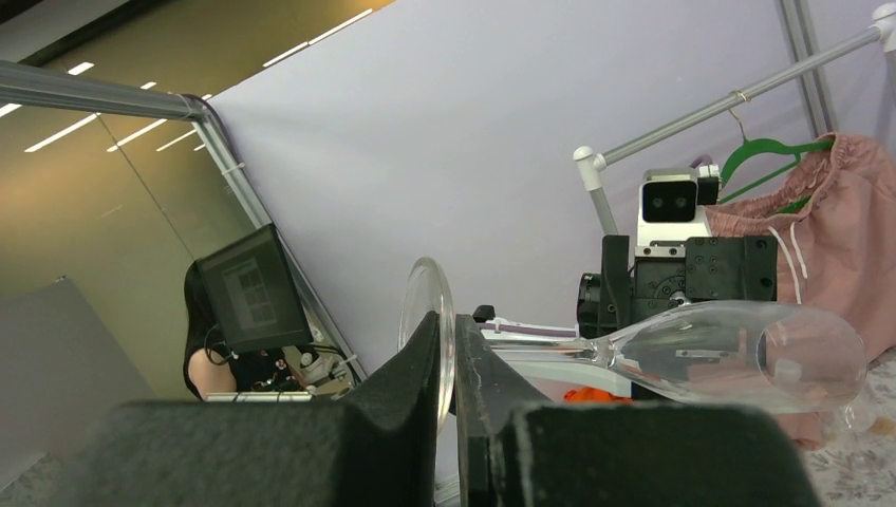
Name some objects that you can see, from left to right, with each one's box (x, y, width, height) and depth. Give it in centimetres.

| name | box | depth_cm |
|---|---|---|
| black monitor | [198, 224, 115, 130] | 82.2 |
| green clothes hanger | [720, 138, 114, 65] | 68.3 |

